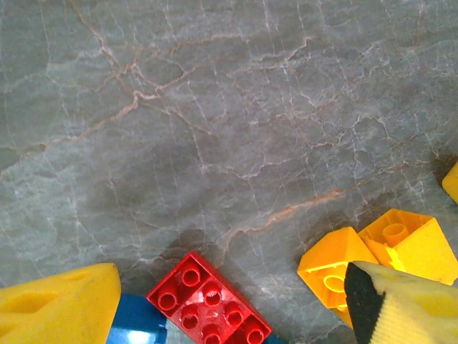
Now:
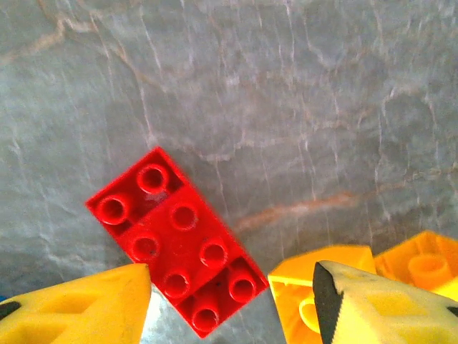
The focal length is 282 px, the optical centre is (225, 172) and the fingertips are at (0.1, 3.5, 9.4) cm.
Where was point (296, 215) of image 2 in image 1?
[305, 208]
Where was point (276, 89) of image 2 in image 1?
[283, 125]
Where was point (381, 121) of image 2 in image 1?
[353, 138]
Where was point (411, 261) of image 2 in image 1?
[384, 229]
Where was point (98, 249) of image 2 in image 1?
[175, 250]
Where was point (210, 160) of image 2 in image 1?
[245, 178]
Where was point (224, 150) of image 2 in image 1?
[253, 169]
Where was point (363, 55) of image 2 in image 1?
[337, 96]
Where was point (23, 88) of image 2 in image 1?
[112, 142]
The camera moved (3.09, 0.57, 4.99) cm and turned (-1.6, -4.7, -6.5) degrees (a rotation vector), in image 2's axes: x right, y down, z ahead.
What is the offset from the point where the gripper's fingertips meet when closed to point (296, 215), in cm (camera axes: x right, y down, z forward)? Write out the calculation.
In image 1: (305, 208)
Lens distortion: small
With the camera's turn undone = (305, 208) rotated by (1.6, 4.7, 6.5) degrees = (326, 211)
Disparity in x = 326 - 296 = 30 px
Pixels from centre = 326 - 225 = 101 px
Depth = (focal length × move right - pixels from centre × move ahead) / disparity = (282 × 3.09 - 101 × 4.99) / 30 = (871.38 - 503.99) / 30 = 367.39 / 30 = 12.2 cm
Right of the camera = (x - centre x) × depth / focal length = (296 - 225) × 12.2 / 282 = 3.1 cm
Down from the camera = (y - centre y) × depth / focal length = (215 - 172) × 12.2 / 282 = 1.9 cm
Offset = (right, down, depth) - fingertips = (3.1, 1.9, 12.2) - (0.1, 3.5, 9.4) = (3.0, -1.6, 2.8) cm
Is that point where the fingertips would close? no
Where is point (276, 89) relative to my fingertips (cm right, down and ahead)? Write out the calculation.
In image 1: (283, 125)
Lens distortion: small
With the camera's turn undone = (283, 125) rotated by (1.6, 4.7, 6.5) degrees = (313, 124)
Disparity in x = 313 - 276 = 37 px
Pixels from centre = 313 - 225 = 88 px
Depth = (focal length × move right - pixels from centre × move ahead) / disparity = (282 × 3.09 - 88 × 4.99) / 37 = (871.38 - 439.12) / 37 = 432.26 / 37 = 11.7 cm
Right of the camera = (x - centre x) × depth / focal length = (276 - 225) × 11.7 / 282 = 2.1 cm
Down from the camera = (y - centre y) × depth / focal length = (89 - 172) × 11.7 / 282 = -3.4 cm
Offset = (right, down, depth) - fingertips = (2.1, -3.4, 11.7) - (0.1, 3.5, 9.4) = (2.0, -6.9, 2.3) cm
Is that point where the fingertips would close? no
